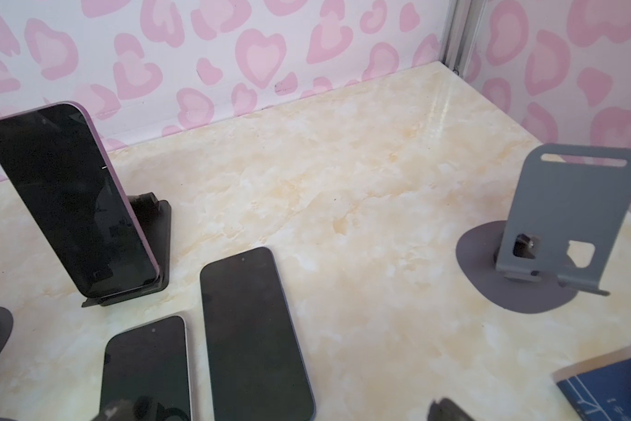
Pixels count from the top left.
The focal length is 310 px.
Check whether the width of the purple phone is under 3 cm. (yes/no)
No
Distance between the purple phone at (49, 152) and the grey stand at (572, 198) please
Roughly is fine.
About 35 cm
